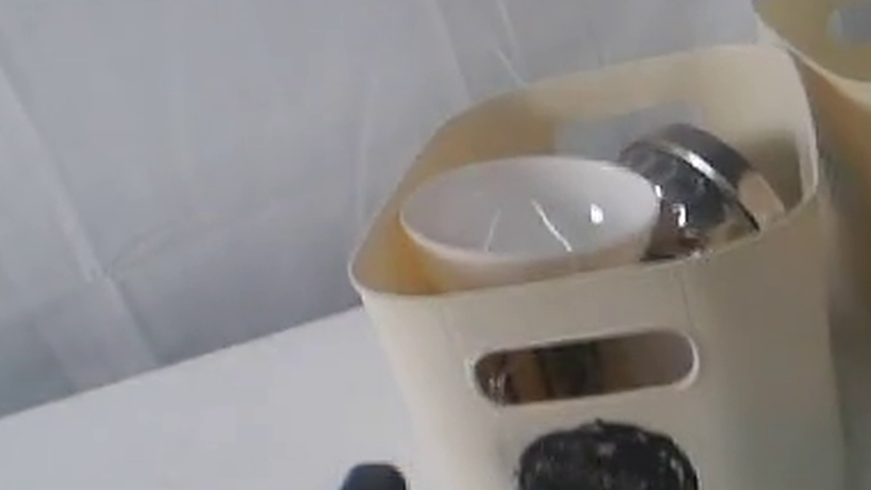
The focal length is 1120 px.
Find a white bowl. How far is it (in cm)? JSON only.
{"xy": [509, 220], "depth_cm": 50.9}
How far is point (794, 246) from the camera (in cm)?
37.3
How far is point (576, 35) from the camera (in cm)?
76.3
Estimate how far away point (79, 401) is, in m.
0.751
